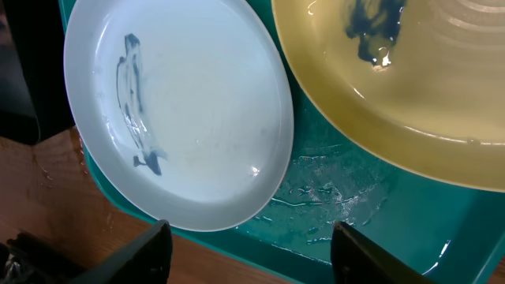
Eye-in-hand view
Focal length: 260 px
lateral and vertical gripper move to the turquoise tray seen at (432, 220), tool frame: Right by 10.6 cm / down by 3.2 cm
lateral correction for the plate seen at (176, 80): Left by 5.3 cm
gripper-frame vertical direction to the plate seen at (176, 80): Up
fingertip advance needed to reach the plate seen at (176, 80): 10.9 cm
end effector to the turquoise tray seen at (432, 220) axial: 4.4 cm
